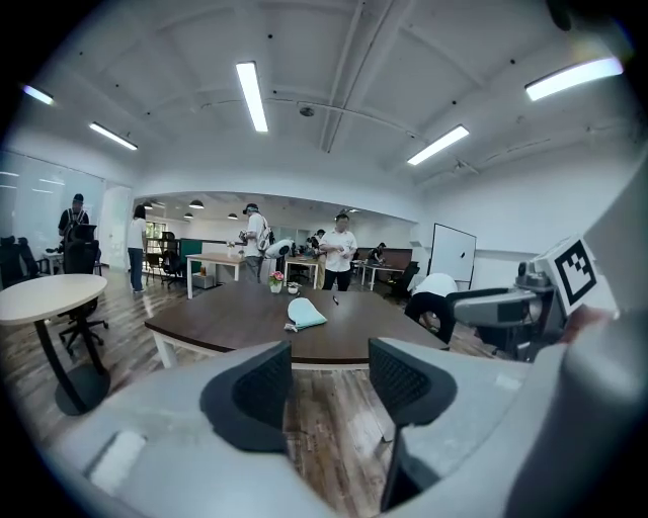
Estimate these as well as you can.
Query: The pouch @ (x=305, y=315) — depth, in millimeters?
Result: 656
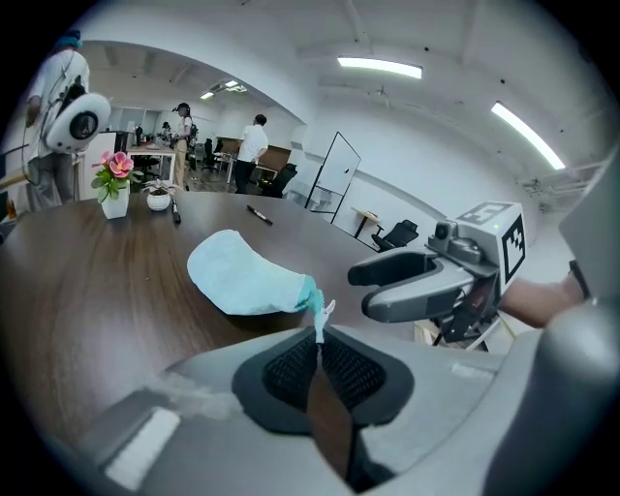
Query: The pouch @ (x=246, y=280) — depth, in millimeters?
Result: 192
